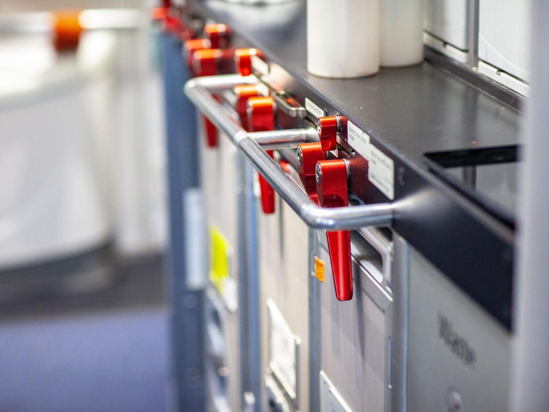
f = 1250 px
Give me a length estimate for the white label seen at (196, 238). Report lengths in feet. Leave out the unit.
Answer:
0.5
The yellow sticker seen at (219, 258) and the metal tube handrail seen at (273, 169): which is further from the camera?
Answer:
yellow sticker
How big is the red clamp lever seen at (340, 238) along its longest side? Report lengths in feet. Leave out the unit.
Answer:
0.4
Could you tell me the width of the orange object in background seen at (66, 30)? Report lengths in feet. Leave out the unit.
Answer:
0.2
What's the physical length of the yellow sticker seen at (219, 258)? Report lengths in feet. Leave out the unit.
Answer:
0.3
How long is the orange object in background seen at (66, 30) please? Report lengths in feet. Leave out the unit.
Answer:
0.3
